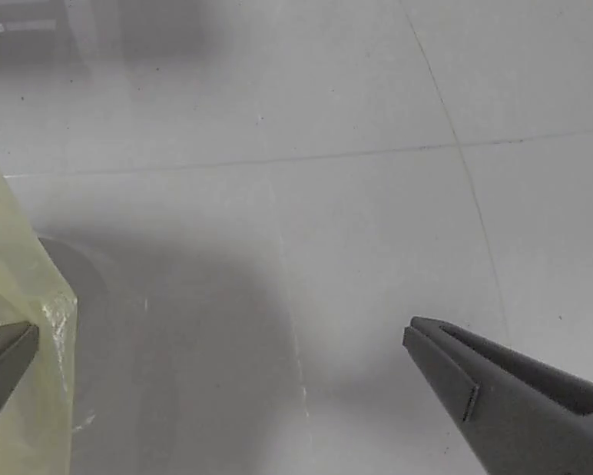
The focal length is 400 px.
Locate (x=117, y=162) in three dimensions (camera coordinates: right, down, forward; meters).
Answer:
(-0.148, -0.058, 0.303)

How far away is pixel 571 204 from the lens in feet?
1.540

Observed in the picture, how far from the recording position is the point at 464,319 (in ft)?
1.262

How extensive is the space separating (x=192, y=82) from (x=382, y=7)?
0.865 feet

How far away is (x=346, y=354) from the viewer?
34.1cm

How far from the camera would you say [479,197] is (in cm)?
41.7

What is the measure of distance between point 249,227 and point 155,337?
115 mm

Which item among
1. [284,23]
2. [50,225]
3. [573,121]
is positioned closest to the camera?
[50,225]

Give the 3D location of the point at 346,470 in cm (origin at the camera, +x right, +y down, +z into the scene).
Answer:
(4.6, 19.3, 32.5)

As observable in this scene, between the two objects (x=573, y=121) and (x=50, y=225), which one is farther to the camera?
(x=573, y=121)

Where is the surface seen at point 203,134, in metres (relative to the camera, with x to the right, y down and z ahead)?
(-0.080, -0.089, 0.332)

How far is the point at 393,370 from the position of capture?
0.353 meters

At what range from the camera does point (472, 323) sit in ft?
1.271

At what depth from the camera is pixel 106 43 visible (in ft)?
1.030

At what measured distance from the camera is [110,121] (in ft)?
1.003

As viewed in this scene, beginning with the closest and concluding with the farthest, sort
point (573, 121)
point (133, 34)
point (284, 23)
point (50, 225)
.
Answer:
point (50, 225) → point (133, 34) → point (284, 23) → point (573, 121)

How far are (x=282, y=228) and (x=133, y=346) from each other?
0.152m

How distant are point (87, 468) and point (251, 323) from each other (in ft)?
0.549

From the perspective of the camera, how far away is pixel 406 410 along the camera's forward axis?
35.0 centimetres

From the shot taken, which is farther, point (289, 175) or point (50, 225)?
point (289, 175)

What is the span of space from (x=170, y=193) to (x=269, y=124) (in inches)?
4.41

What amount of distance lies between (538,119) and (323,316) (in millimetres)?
389
